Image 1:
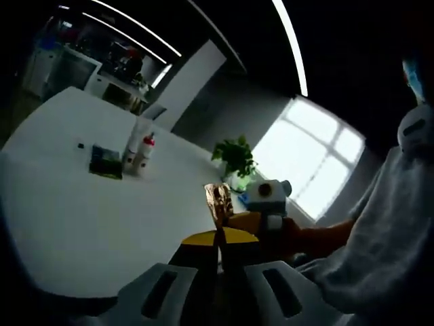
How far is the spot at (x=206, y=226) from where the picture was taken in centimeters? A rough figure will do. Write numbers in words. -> Forty-seven centimetres.
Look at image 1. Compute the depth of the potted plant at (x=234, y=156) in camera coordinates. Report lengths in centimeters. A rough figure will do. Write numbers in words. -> One hundred twenty-one centimetres.
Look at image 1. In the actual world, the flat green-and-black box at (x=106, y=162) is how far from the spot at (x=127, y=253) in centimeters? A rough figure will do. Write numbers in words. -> Thirty centimetres.
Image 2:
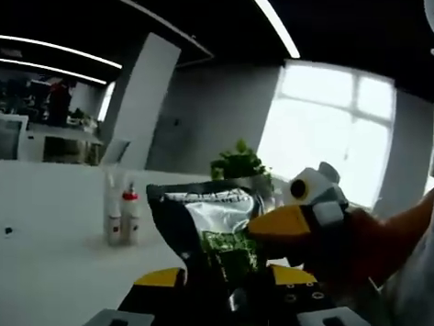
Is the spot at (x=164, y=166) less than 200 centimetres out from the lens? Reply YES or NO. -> NO.
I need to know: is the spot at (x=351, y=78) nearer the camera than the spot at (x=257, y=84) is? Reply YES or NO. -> YES.
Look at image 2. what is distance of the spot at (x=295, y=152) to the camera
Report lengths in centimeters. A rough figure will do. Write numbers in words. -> Two hundred forty-eight centimetres.
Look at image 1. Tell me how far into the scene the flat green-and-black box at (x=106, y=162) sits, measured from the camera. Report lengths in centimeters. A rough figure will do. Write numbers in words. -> Thirty-six centimetres.
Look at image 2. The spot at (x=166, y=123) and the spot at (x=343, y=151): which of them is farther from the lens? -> The spot at (x=166, y=123).
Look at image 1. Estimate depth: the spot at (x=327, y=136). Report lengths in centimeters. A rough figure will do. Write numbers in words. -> Two hundred three centimetres.
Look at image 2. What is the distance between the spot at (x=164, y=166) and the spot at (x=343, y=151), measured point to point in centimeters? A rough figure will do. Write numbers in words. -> Three hundred six centimetres.
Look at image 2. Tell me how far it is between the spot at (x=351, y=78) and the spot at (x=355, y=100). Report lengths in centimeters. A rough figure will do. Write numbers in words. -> Thirty-five centimetres.
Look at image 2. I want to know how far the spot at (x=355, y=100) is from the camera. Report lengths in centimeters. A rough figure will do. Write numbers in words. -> Two hundred two centimetres.
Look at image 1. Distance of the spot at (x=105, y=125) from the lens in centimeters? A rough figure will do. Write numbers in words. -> Fifty-two centimetres.
